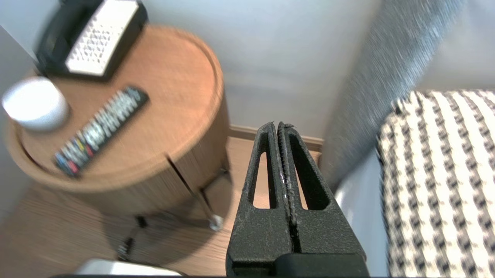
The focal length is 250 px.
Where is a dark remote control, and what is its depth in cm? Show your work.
Pixel: (91, 137)
Edge pixels: (61, 169), (137, 88)
Apparent span = sqrt((137 - 61)^2 + (169 - 88)^2) = 111 px
True span ≈ 17.9 cm
Distance = focal length * true span / apparent span = 250 * 17.9 / 111 = 40.3 cm
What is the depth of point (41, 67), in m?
0.48
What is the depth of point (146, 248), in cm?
86.6
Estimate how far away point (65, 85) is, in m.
0.48
